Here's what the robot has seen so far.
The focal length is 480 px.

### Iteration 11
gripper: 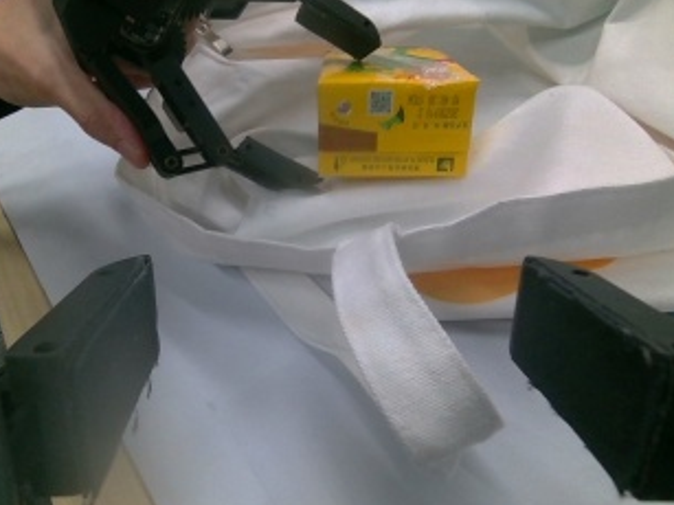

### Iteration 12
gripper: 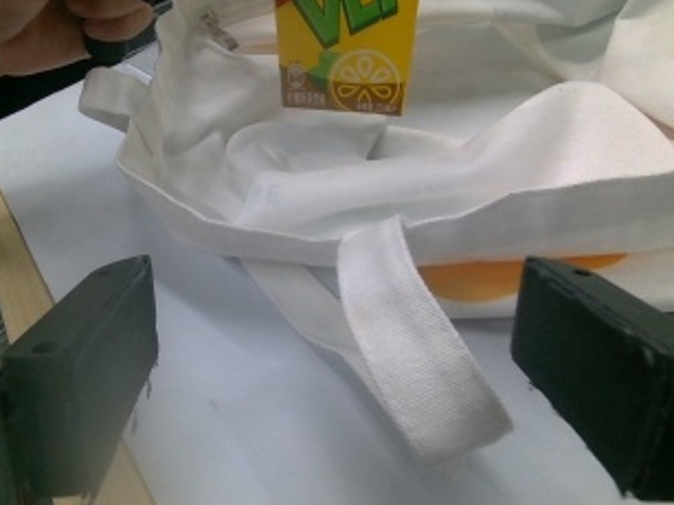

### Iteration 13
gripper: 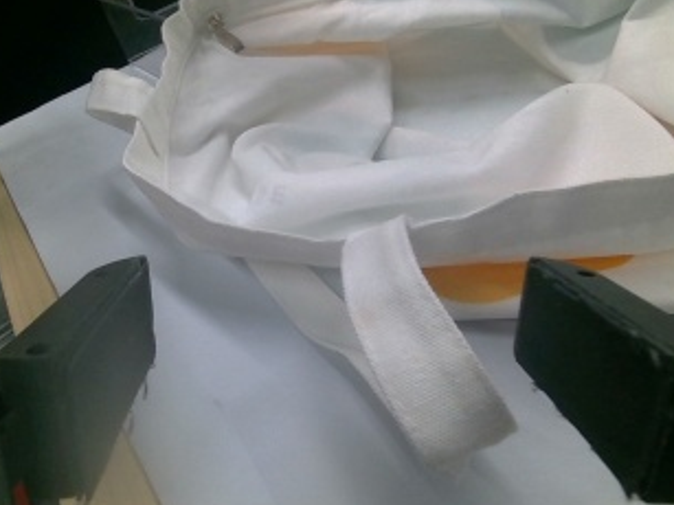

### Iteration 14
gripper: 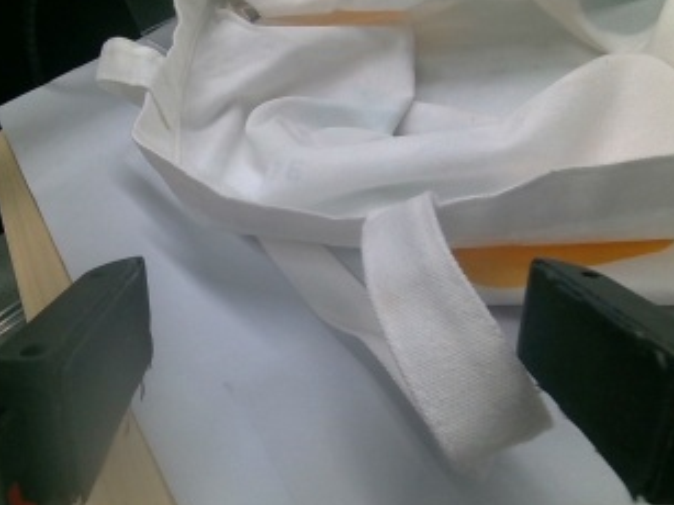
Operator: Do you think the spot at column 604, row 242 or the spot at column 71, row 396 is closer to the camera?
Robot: The spot at column 71, row 396.
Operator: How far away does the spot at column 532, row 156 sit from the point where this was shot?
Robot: 20.1cm.
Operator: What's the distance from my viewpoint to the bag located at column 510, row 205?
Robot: 16.5cm.
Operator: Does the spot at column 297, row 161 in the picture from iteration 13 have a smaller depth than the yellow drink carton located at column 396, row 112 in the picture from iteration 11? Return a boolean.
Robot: False
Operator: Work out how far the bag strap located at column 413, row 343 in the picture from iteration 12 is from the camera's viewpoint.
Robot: 12.0cm.
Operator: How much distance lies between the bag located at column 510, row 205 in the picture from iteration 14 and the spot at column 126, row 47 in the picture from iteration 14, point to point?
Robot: 21.6cm.
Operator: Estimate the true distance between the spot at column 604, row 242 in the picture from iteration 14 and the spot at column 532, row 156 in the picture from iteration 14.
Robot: 4.4cm.
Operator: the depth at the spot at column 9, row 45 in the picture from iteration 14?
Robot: 76.4cm.
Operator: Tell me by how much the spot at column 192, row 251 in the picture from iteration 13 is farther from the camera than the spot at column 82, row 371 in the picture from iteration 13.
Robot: 20.0cm.
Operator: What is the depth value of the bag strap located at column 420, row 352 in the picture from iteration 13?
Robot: 11.9cm.
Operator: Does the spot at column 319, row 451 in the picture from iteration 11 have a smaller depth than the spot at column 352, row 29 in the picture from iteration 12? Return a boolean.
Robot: True
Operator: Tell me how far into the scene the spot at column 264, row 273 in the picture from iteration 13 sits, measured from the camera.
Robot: 23.8cm.
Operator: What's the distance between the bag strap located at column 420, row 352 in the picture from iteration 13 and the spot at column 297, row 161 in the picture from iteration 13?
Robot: 17.2cm.
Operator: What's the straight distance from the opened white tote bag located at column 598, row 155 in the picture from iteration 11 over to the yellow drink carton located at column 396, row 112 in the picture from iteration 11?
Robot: 9.3cm.
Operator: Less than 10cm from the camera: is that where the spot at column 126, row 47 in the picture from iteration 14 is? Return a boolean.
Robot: False
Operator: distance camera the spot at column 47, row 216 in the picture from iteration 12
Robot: 32.4cm.
